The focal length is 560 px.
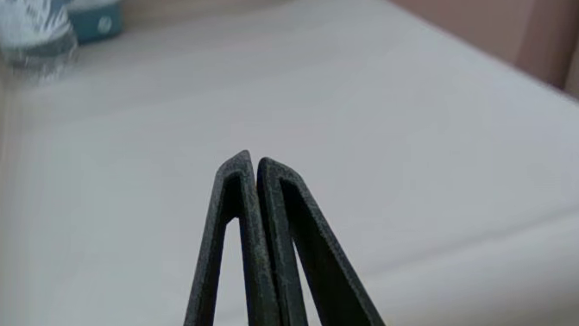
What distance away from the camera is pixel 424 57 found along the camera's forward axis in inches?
17.53

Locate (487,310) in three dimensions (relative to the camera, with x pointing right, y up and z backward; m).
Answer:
(0.087, -0.066, -0.255)

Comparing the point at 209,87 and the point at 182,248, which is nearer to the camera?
the point at 182,248

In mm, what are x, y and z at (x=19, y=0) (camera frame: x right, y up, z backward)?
(-216, 130, -426)

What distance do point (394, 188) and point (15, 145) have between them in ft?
0.86

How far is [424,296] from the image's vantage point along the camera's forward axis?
0.25 meters

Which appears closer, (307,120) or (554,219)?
(554,219)

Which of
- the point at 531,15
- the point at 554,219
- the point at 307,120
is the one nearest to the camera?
the point at 554,219

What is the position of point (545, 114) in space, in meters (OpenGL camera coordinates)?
(0.157, 0.029, -0.367)

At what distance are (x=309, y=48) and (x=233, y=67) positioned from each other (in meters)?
0.07

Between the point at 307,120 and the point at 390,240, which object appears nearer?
the point at 390,240

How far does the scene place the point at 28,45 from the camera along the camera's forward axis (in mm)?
441

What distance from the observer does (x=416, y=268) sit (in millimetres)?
262

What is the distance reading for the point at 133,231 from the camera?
297mm

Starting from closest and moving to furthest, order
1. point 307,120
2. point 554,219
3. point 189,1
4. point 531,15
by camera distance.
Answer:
point 554,219, point 307,120, point 189,1, point 531,15

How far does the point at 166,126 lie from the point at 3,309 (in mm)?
174

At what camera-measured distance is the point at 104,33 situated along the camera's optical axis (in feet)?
1.70

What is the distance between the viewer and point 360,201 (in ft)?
1.01

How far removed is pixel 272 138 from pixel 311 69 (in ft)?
0.33

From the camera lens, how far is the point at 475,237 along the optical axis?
28.2cm

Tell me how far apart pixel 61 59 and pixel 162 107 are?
119 mm

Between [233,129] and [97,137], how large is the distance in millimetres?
96

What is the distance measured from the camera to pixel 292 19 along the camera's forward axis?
527mm
